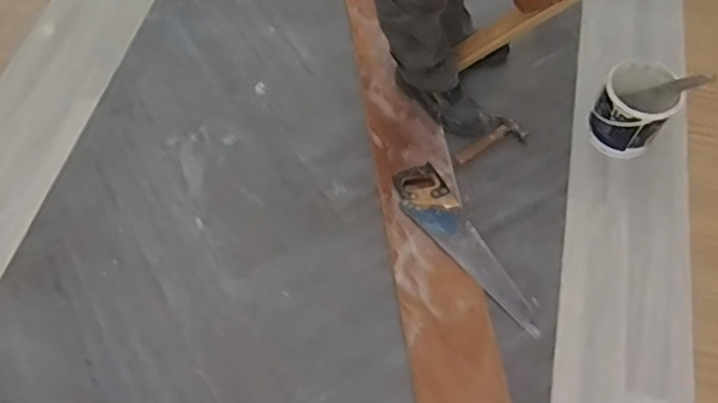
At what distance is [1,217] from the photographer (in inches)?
58.24

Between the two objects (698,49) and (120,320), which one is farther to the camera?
(698,49)

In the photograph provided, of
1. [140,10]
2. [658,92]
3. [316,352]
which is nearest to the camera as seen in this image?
[316,352]

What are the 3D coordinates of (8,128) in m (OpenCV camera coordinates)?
(-0.929, -0.193, 1.634)

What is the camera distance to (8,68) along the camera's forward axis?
1.74 m

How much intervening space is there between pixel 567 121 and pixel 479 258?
0.49 metres

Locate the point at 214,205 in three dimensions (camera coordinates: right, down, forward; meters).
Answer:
(-0.360, 0.009, 1.540)

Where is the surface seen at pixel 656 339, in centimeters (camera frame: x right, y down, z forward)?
(65.9, 30.5, 136.6)

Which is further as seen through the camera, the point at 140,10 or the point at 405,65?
the point at 140,10

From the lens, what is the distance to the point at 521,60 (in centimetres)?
181.5

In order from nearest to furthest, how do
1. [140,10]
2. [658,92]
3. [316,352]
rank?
[316,352]
[658,92]
[140,10]

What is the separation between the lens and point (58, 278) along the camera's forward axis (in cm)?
144.4

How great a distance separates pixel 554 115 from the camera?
5.479 feet

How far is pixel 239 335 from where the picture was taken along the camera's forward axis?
1.39 metres

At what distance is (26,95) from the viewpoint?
170.2cm

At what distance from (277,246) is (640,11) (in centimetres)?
126.0

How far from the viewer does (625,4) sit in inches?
72.95

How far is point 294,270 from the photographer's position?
1.45 m

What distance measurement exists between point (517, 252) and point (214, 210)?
2.450ft

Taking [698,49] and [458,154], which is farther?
[698,49]

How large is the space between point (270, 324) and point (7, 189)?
2.464 ft

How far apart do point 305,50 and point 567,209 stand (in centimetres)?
84.3

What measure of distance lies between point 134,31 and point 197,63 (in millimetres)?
242
